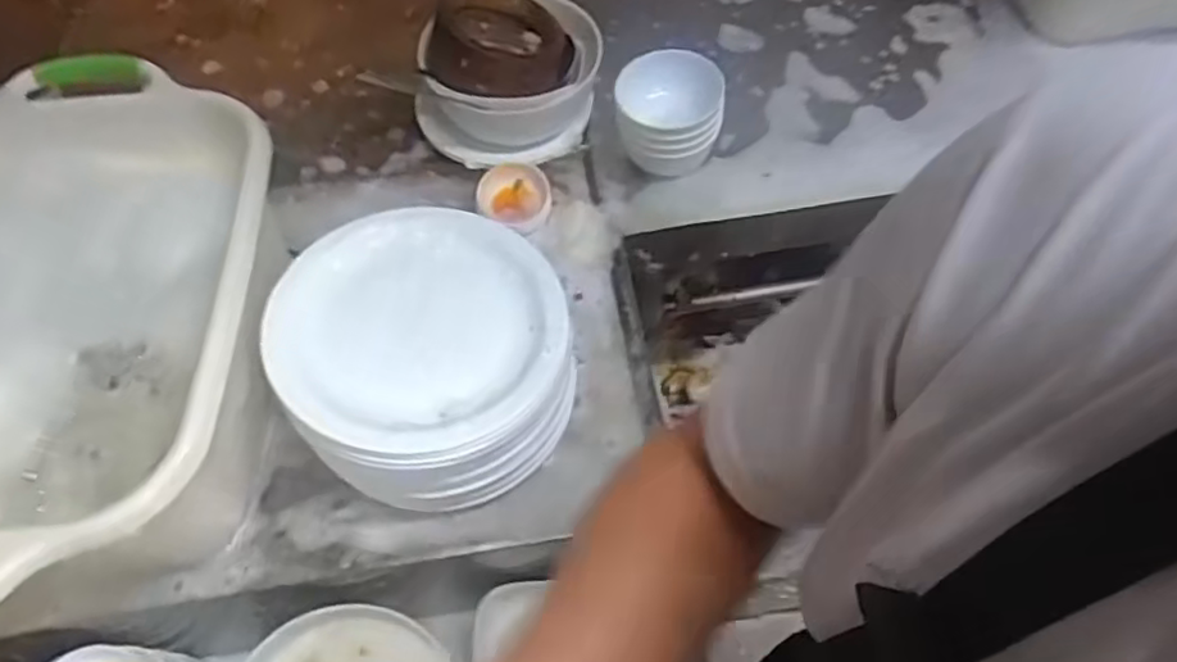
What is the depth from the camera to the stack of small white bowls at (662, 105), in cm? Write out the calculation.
Edges: (668, 49), (668, 177)
Actual size parallel to the image plane ≈ 13.1 cm
Size in pixels = 177 − 49 = 128 px
Focal length ≈ 780 px
Depth = focal length × actual size / size in pixels = 780 × 13.1 / 128 = 79.8 cm
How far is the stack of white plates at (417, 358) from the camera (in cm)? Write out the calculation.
Edges: (260, 358), (575, 358)
Actual size parallel to the image plane ≈ 26.4 cm
Size in pixels = 575 − 260 = 315 px
Depth = focal length × actual size / size in pixels = 780 × 26.4 / 315 = 65.4 cm
